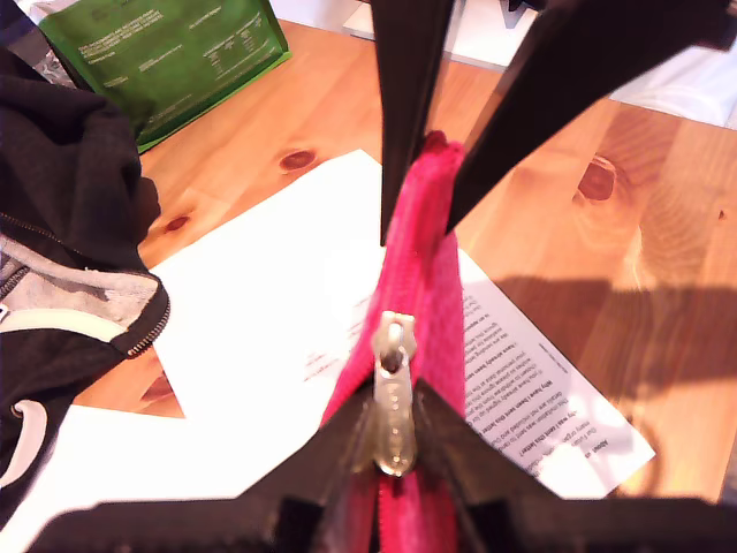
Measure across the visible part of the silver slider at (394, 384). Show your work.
Real size ≈ 3.5 cm
Edge pixels: (394, 312), (394, 475)
Size in the image = 475 − 312 = 163 px
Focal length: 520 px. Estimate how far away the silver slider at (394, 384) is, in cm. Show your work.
Depth = focal length × real size / size in the image = 520 × 3.5 / 163 = 11.2 cm
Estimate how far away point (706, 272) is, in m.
0.329
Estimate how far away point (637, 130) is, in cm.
39.6
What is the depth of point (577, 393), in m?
0.301
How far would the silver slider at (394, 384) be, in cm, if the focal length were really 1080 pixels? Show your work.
Depth = focal length × real size / size in the image = 1080 × 3.5 / 163 = 23.2 cm
